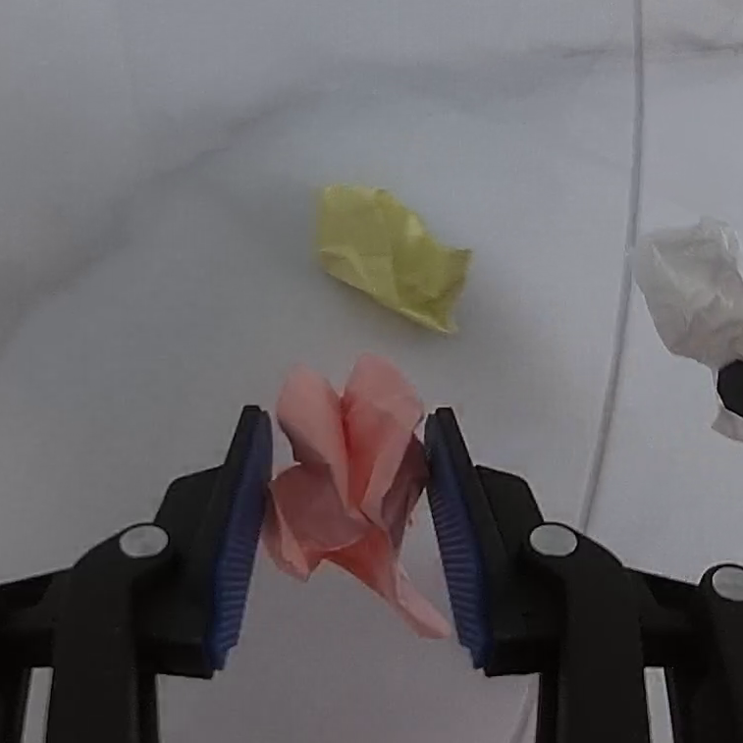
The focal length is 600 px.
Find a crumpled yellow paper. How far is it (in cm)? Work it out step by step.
Pixel: (390, 257)
Edges: (316, 208), (460, 294)
Apparent size = √((460 - 316)² + (294 - 208)²) = 168 px
Physical size ≈ 5.7 cm
Distance from the camera = focal length × physical size / apparent size = 600 × 5.7 / 168 = 20.4 cm
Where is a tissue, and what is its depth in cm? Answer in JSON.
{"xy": [714, 294], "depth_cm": 14.9}
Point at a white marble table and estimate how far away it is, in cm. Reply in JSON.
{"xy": [12, 196], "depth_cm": 21.5}
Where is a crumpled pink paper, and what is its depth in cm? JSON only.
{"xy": [344, 462], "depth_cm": 10.5}
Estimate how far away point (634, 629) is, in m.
0.057
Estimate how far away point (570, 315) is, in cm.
22.6
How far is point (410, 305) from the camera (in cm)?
20.5
